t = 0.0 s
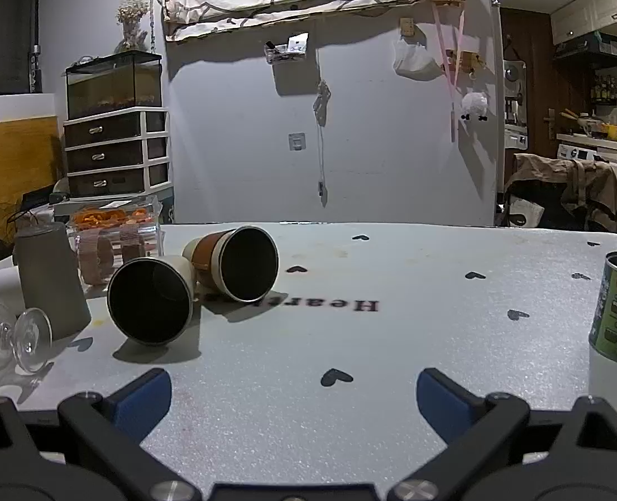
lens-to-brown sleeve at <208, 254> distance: 0.44 m
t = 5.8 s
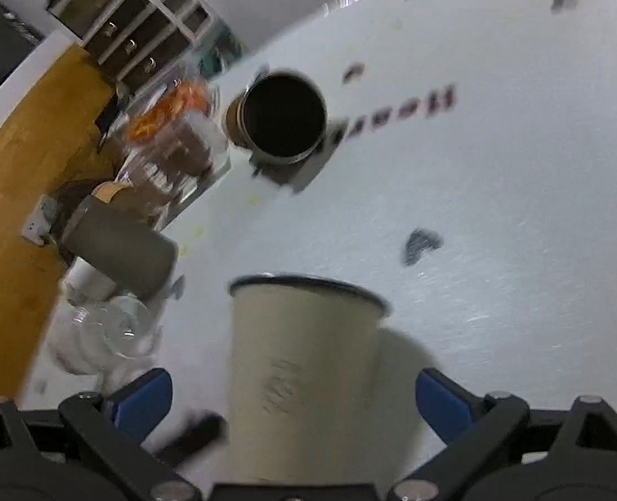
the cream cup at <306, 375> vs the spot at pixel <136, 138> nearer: the cream cup at <306, 375>
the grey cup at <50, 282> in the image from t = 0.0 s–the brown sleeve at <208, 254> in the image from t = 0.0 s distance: 0.17 m
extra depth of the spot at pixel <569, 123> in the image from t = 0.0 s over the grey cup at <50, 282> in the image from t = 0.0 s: 2.45 m
